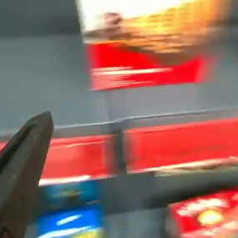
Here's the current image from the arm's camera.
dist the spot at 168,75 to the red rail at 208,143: 7 centimeters.
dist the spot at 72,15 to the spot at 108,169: 21 centimeters.
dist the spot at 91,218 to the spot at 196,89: 31 centimeters.
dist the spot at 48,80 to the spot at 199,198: 36 centimeters.
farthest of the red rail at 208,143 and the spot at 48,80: The spot at 48,80.
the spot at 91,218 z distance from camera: 45 centimeters.
